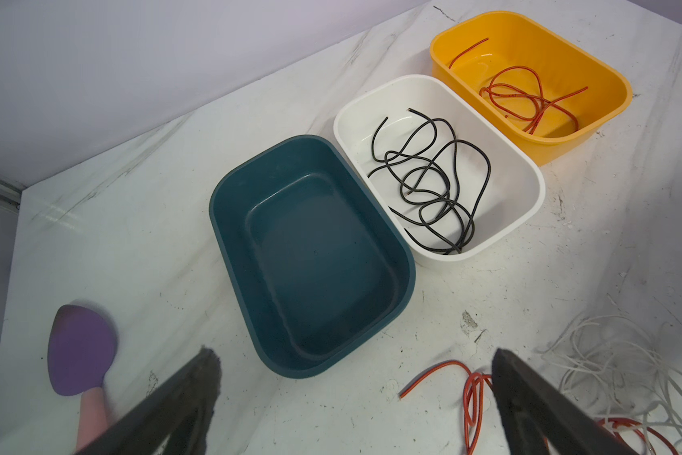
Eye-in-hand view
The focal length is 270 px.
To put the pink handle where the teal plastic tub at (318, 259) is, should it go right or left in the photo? right
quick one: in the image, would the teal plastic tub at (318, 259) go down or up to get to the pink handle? down
